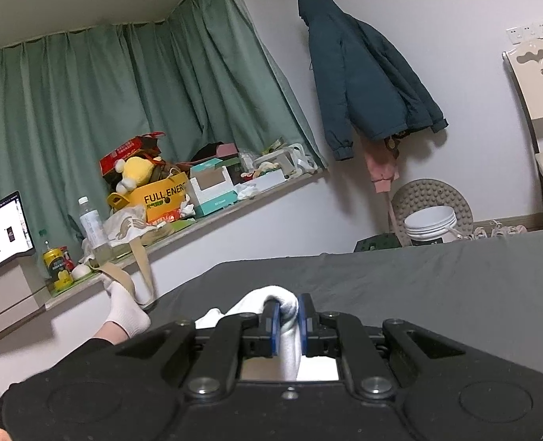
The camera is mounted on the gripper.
Question: Estimate depth: the surface at 498,106.
Answer: 104 centimetres.

Question: How far apart are the surface at 226,47 and the surface at 322,216 in real space, point to point?
Answer: 101 centimetres.

Question: Depth of the surface at 171,83 from the viewer?
Answer: 165 centimetres.

Question: How far does the surface at 386,174 sit from the surface at 498,106?
Answer: 70 centimetres.

